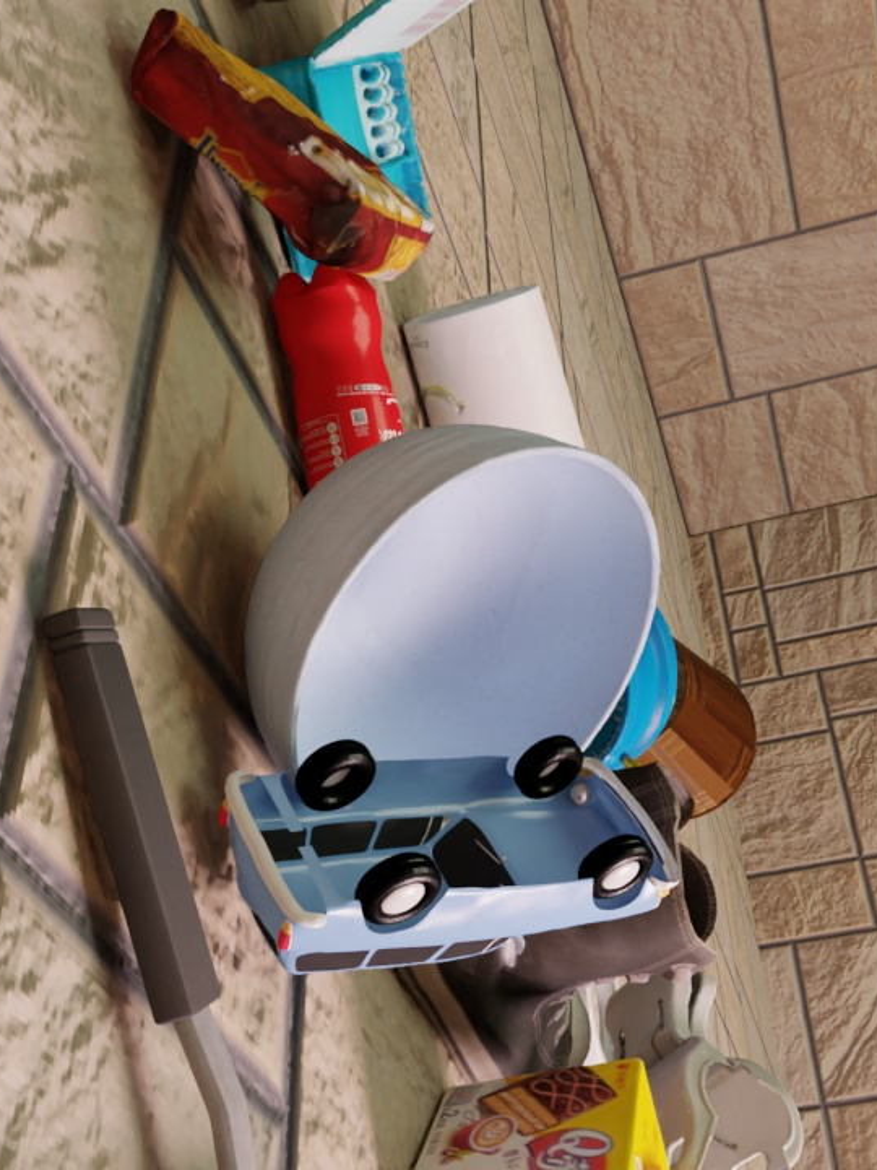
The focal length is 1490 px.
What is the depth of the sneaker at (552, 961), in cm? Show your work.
Edges: (432, 1020), (678, 786)
Physical size parallel to the image plane: about 14.4 cm
Size in the image = sqrt((678 - 432)^2 + (1020 - 786)^2) = 340 px
Depth = focal length * physical size / size in the image = 1490 * 14.4 / 340 = 63.1 cm
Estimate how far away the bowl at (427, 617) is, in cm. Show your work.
Edges: (248, 601), (657, 601)
Physical size parallel to the image plane: about 13.6 cm
Size in the image = 657 - 248 = 409 px
Depth = focal length * physical size / size in the image = 1490 * 13.6 / 409 = 49.5 cm
